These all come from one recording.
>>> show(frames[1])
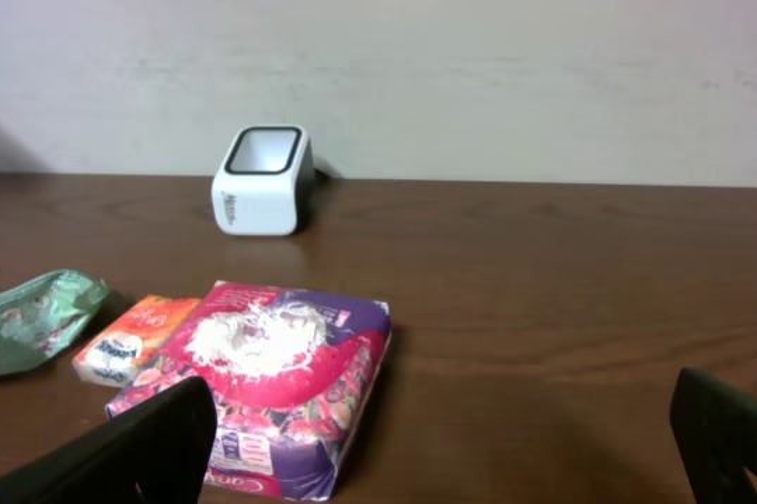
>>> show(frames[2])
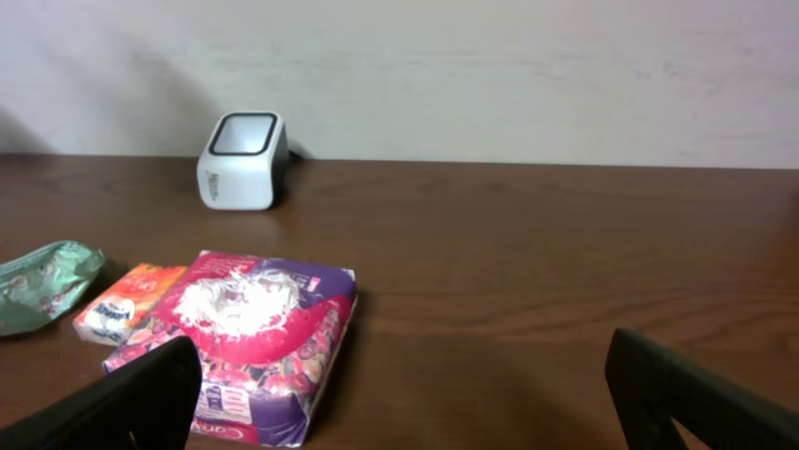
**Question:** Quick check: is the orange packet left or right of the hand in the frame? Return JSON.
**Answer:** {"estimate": "left"}

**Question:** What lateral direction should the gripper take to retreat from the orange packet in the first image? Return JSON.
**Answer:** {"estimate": "right"}

